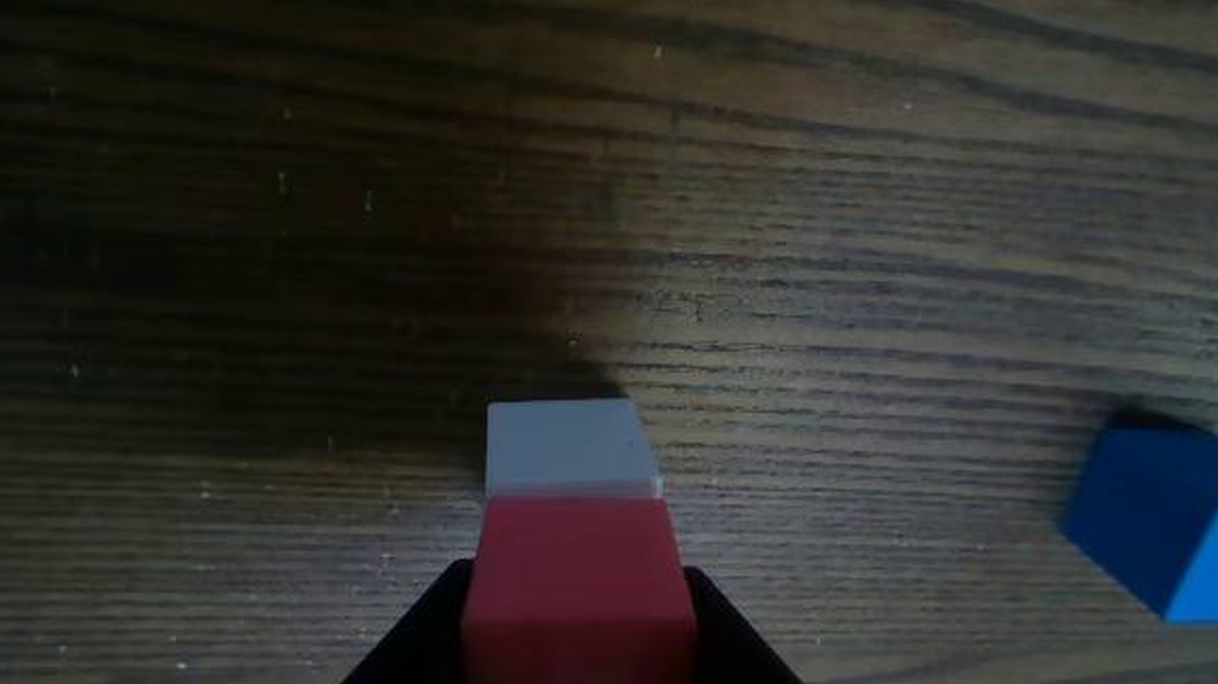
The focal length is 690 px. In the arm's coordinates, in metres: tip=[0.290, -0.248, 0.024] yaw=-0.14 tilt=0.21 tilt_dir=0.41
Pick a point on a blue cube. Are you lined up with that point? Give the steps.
Blue cube: pixel (1163, 513)
Going straight down, the gripper lands at: (569, 607)
Gap right in the picture ~ 0.110 m
Gap up in the picture ~ -0.004 m
Picture right, in the arm's axes = (cos(yaw), sin(yaw)) = (cos(-0.14), sin(-0.14)) = (0.990, -0.140)
Picture up, in the arm's axes = (-sin(yaw), cos(yaw)) = (0.140, 0.990)
Move = gap right * picture right + gap up * picture up = 0.110 * (0.990, -0.140) + (-0.004) * (0.140, 0.990) = (0.108, -0.019) m
Target = tip + move = (0.290, -0.248) + (0.108, -0.019) = (0.398, -0.267) m
Length of the move = sqrt(0.108**2 + (-0.019)**2) = 0.110 m
Lined up (within 0.02 m)? 0.110 >= 0.02, so no
